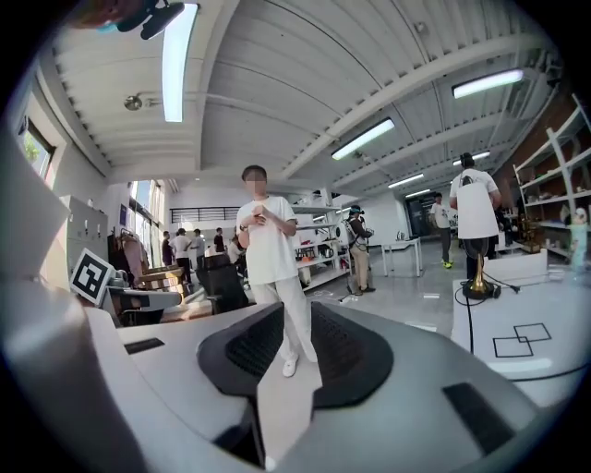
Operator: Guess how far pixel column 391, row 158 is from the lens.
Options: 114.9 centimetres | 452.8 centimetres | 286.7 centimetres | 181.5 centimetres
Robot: 286.7 centimetres
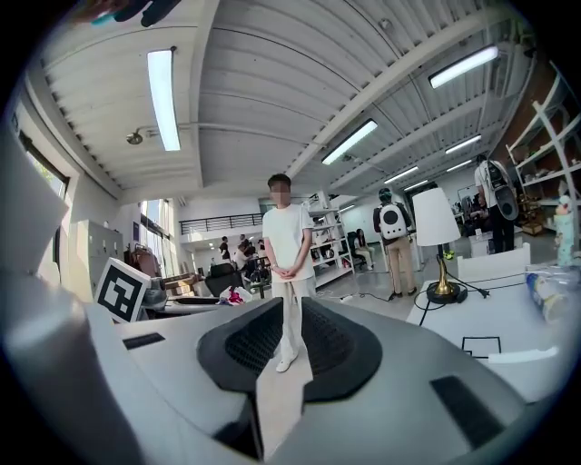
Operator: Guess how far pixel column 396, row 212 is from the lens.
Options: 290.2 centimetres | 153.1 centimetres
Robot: 153.1 centimetres
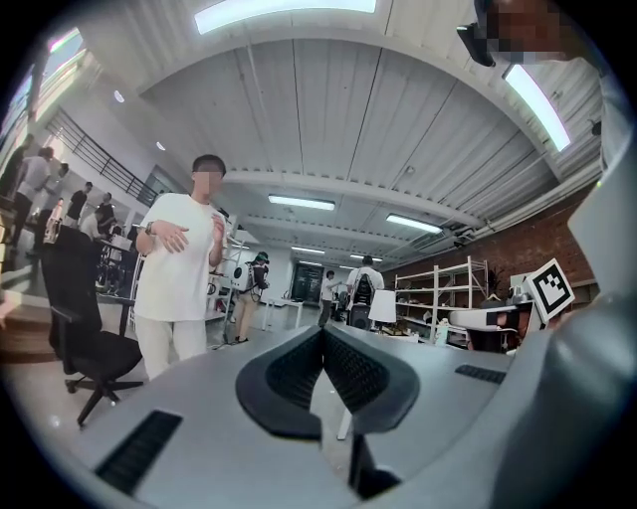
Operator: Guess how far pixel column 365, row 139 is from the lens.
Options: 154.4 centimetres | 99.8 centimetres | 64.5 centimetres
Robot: 154.4 centimetres
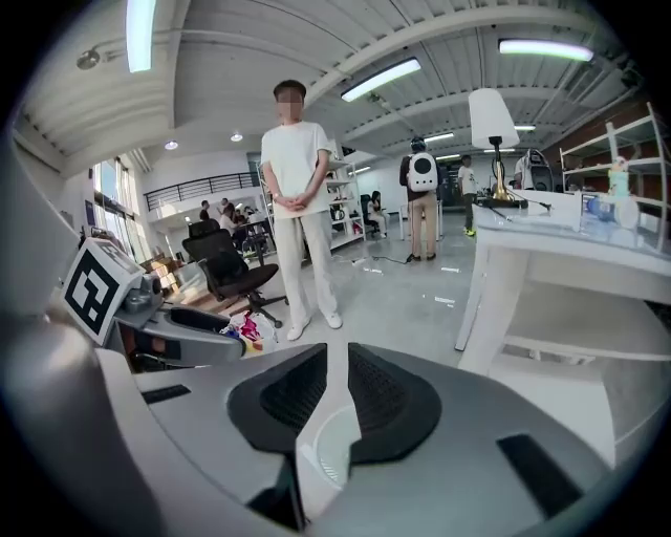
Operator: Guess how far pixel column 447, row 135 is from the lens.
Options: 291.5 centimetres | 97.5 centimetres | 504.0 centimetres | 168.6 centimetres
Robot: 291.5 centimetres
